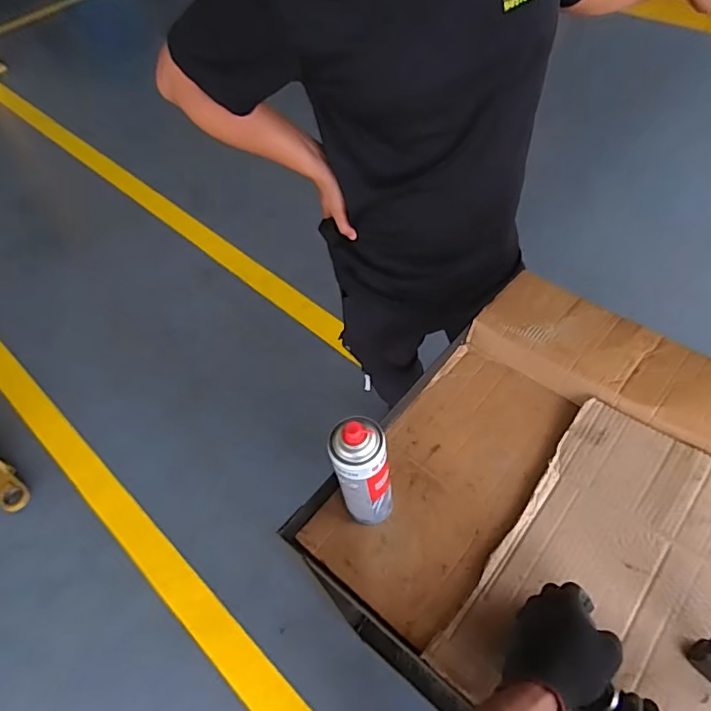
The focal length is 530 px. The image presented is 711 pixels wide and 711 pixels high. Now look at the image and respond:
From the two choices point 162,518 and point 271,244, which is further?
point 271,244

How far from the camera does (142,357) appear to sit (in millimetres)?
2187

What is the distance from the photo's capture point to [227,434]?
194.3 centimetres

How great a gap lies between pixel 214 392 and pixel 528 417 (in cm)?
149.7

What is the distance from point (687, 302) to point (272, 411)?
177.8 cm

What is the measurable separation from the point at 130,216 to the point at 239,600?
5.557 ft

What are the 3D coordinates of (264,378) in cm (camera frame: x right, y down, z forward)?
(-34.6, 8.7, 201.5)

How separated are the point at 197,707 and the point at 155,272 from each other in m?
1.619

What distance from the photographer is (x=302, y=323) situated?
201.1 centimetres

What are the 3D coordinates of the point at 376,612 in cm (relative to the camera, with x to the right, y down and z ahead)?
(2.7, 32.7, 67.3)

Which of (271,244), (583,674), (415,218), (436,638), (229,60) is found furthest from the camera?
(271,244)

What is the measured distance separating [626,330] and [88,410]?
1.926 m

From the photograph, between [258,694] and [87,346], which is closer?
[258,694]

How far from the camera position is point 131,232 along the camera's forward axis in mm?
2306

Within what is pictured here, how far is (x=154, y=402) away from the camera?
2.089 meters

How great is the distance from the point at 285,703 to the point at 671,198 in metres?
2.541

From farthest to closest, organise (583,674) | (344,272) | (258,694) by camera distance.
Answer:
(258,694), (344,272), (583,674)

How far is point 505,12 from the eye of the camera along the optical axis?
2.212 feet

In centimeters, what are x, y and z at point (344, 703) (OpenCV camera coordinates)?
(-2.8, 85.5, 130.1)

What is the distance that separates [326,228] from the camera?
0.943 meters

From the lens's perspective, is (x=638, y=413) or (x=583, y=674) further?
(x=638, y=413)

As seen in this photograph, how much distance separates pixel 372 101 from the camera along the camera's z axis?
73.1 centimetres

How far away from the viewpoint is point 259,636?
1.417 meters
